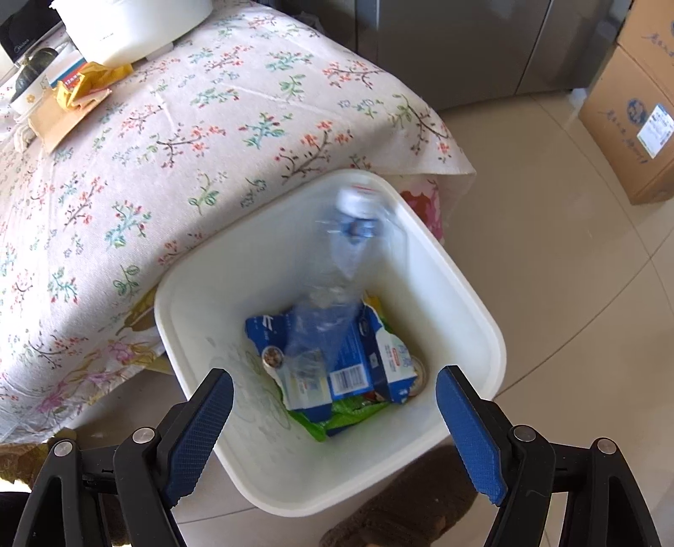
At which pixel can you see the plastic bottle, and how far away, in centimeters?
[342, 274], 35.0 centimeters

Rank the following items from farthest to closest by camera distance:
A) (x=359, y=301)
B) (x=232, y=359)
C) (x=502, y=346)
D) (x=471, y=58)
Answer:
(x=471, y=58)
(x=359, y=301)
(x=232, y=359)
(x=502, y=346)

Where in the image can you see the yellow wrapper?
[84, 85]

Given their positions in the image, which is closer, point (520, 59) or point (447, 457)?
point (447, 457)

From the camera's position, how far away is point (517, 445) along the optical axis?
2.62 inches

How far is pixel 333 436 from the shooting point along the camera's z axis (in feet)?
1.223

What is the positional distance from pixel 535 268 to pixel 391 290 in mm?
337

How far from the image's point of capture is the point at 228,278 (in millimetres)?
280

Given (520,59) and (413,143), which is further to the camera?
(520,59)

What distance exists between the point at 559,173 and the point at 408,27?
491 mm

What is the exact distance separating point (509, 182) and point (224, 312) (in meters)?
0.579

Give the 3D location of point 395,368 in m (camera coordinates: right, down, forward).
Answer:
(0.067, 0.099, 0.335)

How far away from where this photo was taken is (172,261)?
202mm

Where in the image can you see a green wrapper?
(338, 414)

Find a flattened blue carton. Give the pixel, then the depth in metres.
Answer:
(350, 357), 0.356 metres

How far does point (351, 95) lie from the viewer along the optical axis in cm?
21.6

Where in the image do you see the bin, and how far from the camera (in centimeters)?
[464,302], 21.5 centimeters

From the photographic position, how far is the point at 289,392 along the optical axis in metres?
0.361

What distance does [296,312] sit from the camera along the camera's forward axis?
1.314 feet

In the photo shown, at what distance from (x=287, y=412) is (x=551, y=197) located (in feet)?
2.157

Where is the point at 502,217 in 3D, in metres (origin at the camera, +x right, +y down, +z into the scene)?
(0.316, -0.122, 0.513)

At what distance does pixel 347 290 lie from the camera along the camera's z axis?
355mm
